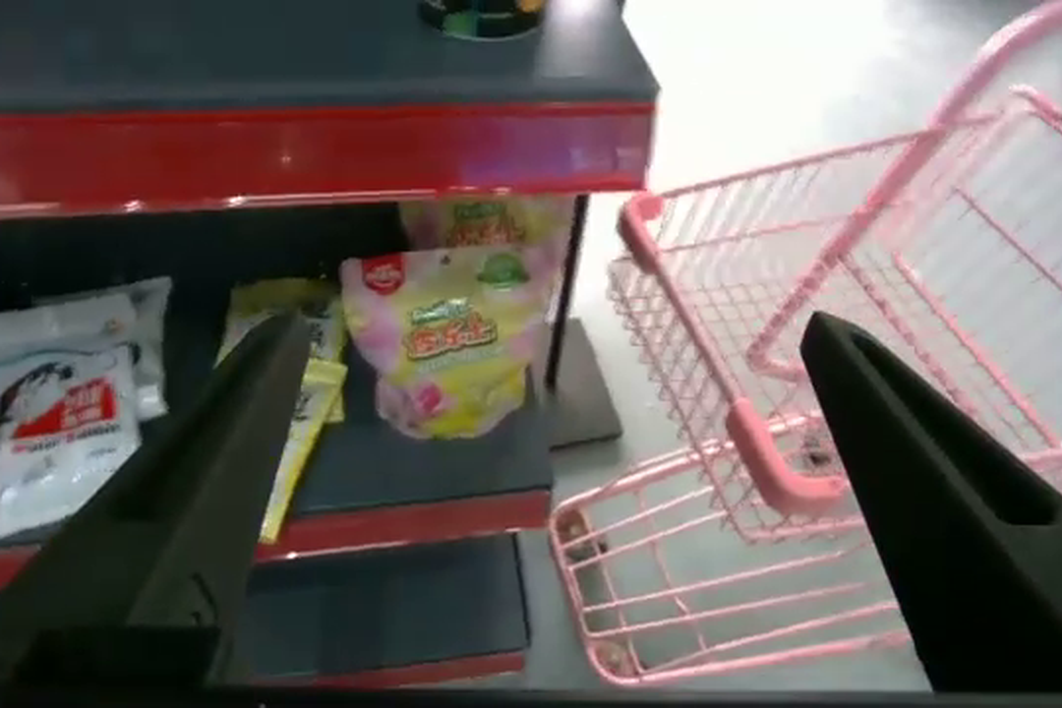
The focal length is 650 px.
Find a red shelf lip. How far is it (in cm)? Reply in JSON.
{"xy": [14, 166], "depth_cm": 26.0}
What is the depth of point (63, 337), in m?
0.624
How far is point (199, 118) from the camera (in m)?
0.261
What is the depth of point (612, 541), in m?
1.070
